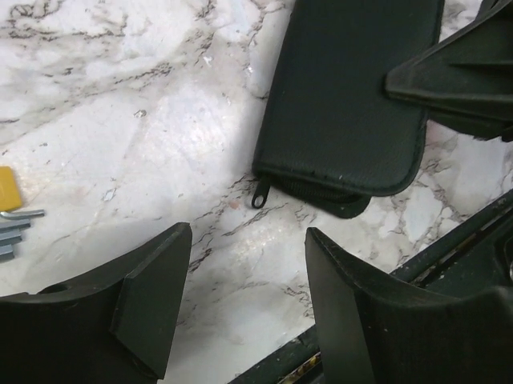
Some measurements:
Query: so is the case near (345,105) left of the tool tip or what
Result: No
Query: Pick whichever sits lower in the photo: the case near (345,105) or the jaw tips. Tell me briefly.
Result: In the photo, the jaw tips appear lower than the case near (345,105).
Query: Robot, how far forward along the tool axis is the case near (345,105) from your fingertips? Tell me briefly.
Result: Roughly 0.07 m ahead of the tips.
